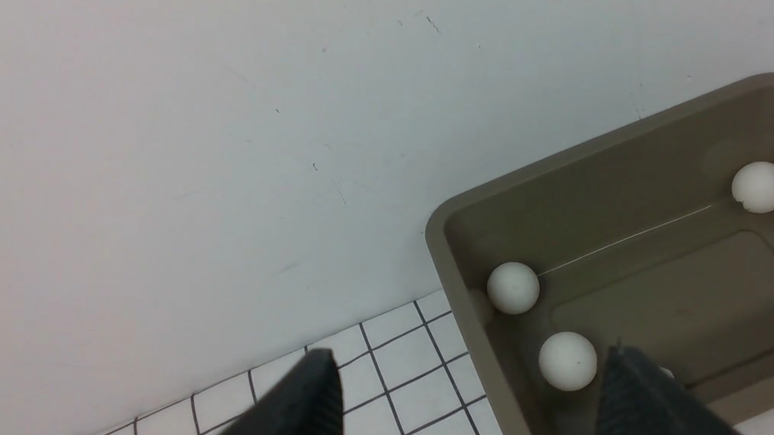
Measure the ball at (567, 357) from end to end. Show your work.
Physical size ≈ 3.9 cm
Edges: (567, 331), (567, 391)
Size in pixels = 391 - 331 = 60 px
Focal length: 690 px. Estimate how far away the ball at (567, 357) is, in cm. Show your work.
Depth = focal length × physical size / size in pixels = 690 × 3.9 / 60 = 44.9 cm
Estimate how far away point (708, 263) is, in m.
0.519
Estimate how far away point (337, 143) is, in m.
0.432
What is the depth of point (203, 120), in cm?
38.9
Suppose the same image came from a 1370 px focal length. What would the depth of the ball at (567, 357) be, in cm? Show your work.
Depth = focal length × physical size / size in pixels = 1370 × 3.9 / 60 = 89.0 cm
